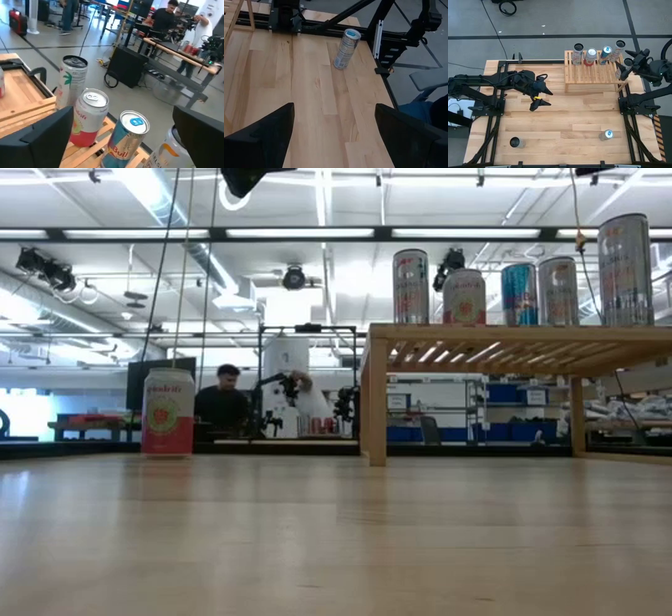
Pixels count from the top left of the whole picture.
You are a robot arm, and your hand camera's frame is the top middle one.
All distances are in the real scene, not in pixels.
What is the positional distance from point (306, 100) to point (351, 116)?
5.55 inches

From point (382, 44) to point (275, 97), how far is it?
0.55 m

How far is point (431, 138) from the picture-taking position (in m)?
0.06

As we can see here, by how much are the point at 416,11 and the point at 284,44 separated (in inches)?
152.94

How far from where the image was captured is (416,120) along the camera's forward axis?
8.1 centimetres

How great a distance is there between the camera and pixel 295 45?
1.827 feet

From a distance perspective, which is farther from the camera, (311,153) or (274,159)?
(311,153)

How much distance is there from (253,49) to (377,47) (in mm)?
478

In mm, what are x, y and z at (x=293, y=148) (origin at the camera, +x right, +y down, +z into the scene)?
(-101, 153, 350)

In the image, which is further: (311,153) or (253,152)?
(311,153)

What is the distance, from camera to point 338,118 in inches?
17.04

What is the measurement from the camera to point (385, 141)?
0.318ft

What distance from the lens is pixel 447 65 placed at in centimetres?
249.3

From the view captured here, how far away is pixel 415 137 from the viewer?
0.07 metres

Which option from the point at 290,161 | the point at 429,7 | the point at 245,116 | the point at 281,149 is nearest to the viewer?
the point at 281,149

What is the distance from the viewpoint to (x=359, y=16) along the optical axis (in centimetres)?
256.4

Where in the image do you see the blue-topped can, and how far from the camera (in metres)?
(347, 48), 0.474 metres

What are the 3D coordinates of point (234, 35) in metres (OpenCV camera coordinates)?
(-0.355, -0.169, 0.501)
